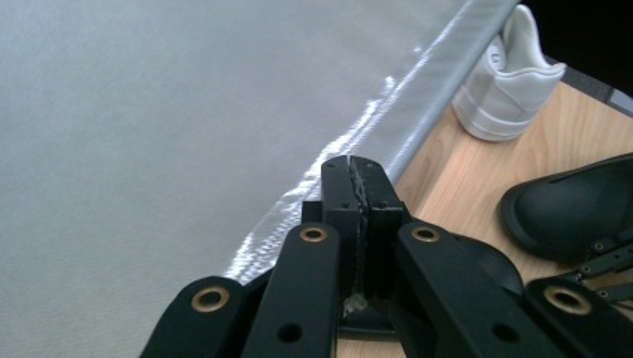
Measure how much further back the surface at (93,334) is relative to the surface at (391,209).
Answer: around 1.2 inches
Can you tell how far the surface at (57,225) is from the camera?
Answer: around 5.0 inches
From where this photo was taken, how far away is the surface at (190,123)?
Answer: around 6.0 inches
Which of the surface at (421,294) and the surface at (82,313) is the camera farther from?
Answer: the surface at (82,313)
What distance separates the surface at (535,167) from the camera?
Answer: around 15.4 inches
